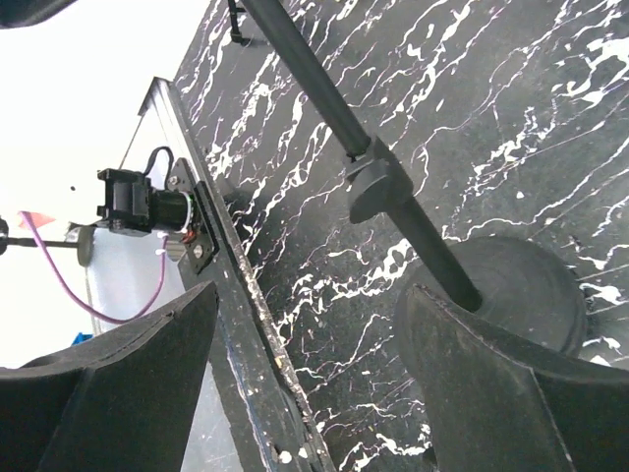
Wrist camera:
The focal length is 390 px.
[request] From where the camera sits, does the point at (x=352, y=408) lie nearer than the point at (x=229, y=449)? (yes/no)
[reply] Yes.
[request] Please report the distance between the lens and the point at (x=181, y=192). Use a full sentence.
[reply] The z-distance from the camera to the point at (x=181, y=192) is 59.6 cm.
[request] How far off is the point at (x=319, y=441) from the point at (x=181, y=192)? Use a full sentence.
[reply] The distance of the point at (x=181, y=192) from the point at (x=319, y=441) is about 40.5 cm.
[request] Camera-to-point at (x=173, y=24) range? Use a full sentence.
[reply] From the viewpoint of this photo, the point at (x=173, y=24) is 66.7 cm away.
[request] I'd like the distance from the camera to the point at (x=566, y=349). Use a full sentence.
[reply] Seen from the camera, the point at (x=566, y=349) lies at a depth of 22.4 cm.
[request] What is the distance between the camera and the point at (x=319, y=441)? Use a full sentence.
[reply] In this image, the depth of the point at (x=319, y=441) is roughly 39.4 cm.
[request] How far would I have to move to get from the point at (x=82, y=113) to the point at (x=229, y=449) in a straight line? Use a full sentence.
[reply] distance from the point at (x=82, y=113) to the point at (x=229, y=449) is roughly 65.4 cm
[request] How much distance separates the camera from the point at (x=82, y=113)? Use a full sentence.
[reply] The distance between the lens and the point at (x=82, y=113) is 72.8 cm.
